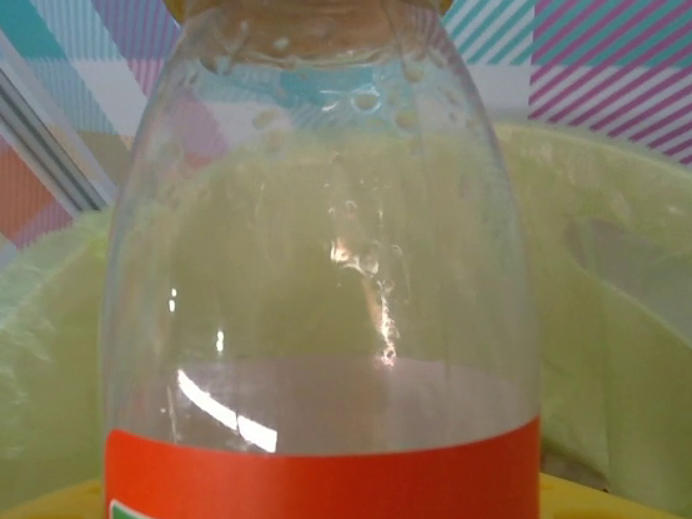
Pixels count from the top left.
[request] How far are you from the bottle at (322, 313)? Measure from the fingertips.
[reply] 4.4 centimetres.
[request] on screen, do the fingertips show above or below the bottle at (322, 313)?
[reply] Below.
